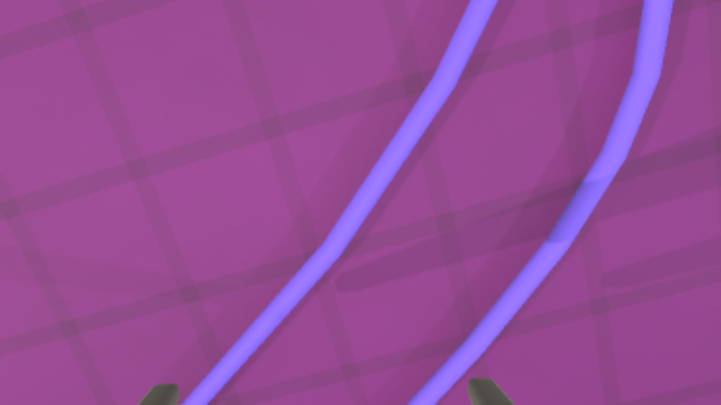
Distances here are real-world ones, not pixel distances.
Question: For the log: distance between the spot at pixel (243,30) and the spot at pixel (103,134)?
Answer: 0.046 metres

Question: From where this photo was taken, how far away is the spot at pixel (262,62)?
Answer: 0.124 metres

Question: Let me know the depth of the spot at pixel (243,30).
Answer: 0.122 metres

Question: From this vantage point, how far off is the spot at pixel (181,95)?
Answer: 0.124 metres

Question: depth of the spot at pixel (37,396)
Answer: 0.138 metres

